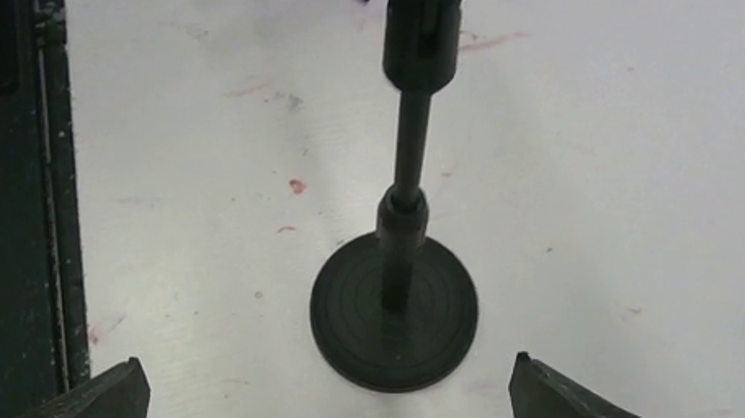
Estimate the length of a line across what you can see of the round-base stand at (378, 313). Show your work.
Physical size ≈ 10.7 cm
Opposite edges: (312, 307), (476, 322)
Size in pixels = sqrt((476 - 312)^2 + (322 - 307)^2) = 165 px
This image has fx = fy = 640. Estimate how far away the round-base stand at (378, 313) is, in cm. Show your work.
Distance from the camera = focal length * physical size / size in pixels = 640 * 10.7 / 165 = 41.5 cm
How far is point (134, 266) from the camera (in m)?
0.444
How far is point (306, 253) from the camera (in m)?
0.444
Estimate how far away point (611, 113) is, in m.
0.478
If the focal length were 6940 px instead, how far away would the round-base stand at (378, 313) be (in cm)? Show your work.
Distance from the camera = focal length * physical size / size in pixels = 6940 * 10.7 / 165 = 450.0 cm
